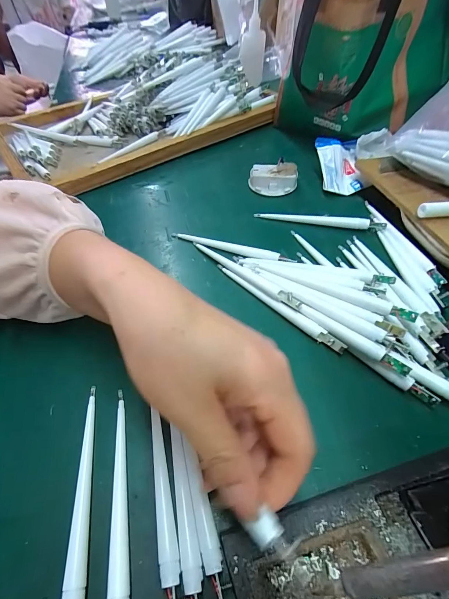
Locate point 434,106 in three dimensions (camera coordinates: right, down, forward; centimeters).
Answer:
(20.7, -19.1, 32.5)

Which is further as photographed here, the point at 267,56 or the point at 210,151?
the point at 267,56

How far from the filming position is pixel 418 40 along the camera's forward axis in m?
0.401

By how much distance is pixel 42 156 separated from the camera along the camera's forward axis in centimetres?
44.9

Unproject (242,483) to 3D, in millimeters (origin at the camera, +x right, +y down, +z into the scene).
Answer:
(7, 84, 130)

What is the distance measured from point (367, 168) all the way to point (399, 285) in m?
0.180

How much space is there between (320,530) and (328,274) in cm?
19.7

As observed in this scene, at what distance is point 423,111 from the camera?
13.29 inches

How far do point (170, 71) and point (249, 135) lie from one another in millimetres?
172

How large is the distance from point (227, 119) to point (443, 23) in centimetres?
28.3

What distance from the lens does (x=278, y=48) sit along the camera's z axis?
0.670 meters

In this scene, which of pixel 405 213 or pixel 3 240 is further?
pixel 405 213

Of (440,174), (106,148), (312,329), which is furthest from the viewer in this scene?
(106,148)

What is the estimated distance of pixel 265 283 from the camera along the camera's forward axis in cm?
28.1

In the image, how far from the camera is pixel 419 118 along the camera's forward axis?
13.41 inches

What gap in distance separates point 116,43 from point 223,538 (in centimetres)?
117.2

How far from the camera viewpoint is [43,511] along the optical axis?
0.550ft

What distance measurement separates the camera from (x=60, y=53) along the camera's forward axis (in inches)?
45.81

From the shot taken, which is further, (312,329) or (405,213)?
(405,213)

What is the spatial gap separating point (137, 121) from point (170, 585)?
60.0 cm

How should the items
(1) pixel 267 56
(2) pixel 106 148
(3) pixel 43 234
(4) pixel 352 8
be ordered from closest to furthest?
1. (3) pixel 43 234
2. (4) pixel 352 8
3. (2) pixel 106 148
4. (1) pixel 267 56

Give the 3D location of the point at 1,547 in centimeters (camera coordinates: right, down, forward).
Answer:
(-13.3, 14.8, 15.5)

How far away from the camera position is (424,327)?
24.4 centimetres
